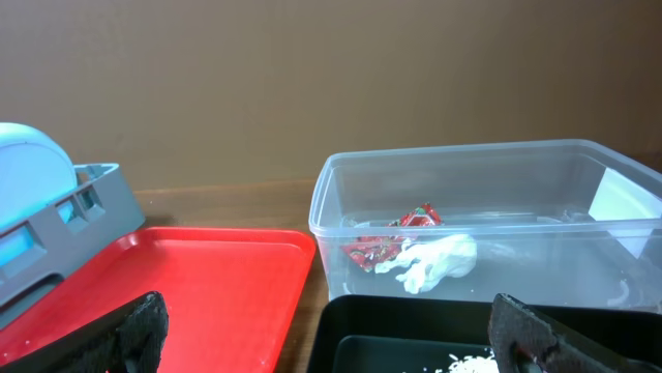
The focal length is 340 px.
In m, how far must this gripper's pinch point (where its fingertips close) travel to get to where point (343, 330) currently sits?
0.23

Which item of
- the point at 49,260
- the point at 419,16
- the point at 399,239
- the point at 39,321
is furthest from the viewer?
the point at 419,16

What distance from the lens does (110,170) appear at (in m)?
0.50

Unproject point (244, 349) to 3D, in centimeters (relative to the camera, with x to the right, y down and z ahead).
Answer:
(-7.6, 15.0, 30.5)

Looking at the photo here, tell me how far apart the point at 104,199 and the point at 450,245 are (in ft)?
1.54

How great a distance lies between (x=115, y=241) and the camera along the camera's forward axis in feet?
1.54

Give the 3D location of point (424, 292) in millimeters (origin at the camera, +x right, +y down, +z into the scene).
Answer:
(89, 98, 306)

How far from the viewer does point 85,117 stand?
62.4 cm

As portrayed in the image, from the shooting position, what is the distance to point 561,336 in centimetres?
6.8

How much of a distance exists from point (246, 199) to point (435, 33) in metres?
0.41

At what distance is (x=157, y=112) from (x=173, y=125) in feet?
0.11

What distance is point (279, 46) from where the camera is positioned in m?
0.54

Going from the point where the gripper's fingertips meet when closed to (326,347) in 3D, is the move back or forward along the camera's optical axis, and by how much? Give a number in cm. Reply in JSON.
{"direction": "forward", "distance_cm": 18.0}

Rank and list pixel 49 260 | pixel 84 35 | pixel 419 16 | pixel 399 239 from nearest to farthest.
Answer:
pixel 399 239, pixel 49 260, pixel 419 16, pixel 84 35

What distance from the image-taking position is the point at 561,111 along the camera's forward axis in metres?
0.55

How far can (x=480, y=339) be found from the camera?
0.28 meters

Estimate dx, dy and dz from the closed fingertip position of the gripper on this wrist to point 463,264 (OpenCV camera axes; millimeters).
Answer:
(114, 31, 184)

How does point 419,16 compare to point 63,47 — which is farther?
point 63,47

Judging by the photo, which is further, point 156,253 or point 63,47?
point 63,47

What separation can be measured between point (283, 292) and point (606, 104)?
584mm

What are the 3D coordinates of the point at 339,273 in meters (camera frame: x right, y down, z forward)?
(0.011, 0.079, 0.306)

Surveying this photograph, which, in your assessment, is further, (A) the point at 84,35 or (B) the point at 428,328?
(A) the point at 84,35

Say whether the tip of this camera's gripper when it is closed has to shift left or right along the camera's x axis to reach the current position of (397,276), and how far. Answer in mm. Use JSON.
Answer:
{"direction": "right", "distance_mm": 62}

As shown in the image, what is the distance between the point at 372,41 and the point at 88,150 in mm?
580

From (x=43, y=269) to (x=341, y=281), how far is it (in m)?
0.36

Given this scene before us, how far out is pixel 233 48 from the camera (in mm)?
548

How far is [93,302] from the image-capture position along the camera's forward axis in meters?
0.39
